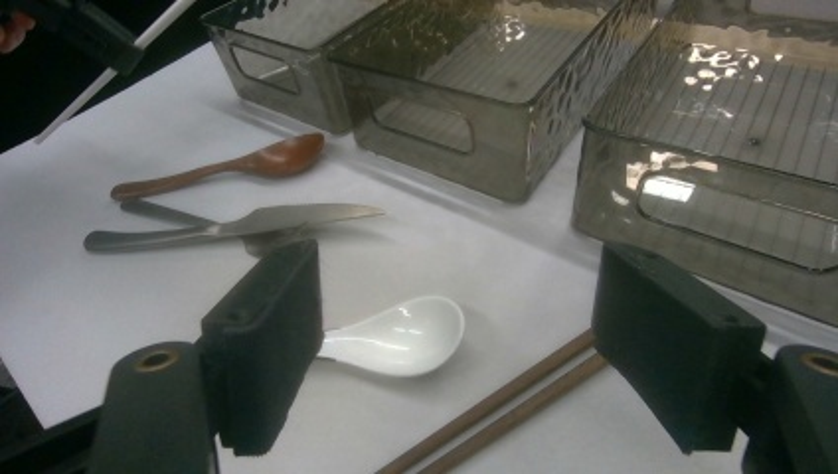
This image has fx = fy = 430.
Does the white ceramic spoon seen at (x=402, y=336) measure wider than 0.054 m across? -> no
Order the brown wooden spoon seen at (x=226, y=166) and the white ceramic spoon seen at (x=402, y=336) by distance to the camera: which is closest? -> Pretty sure it's the white ceramic spoon.
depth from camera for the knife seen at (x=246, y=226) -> Looks like 0.293 m.
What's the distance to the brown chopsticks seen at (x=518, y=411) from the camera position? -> Estimated at 0.197 m.
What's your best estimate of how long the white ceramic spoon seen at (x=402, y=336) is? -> 0.071 m end to end.
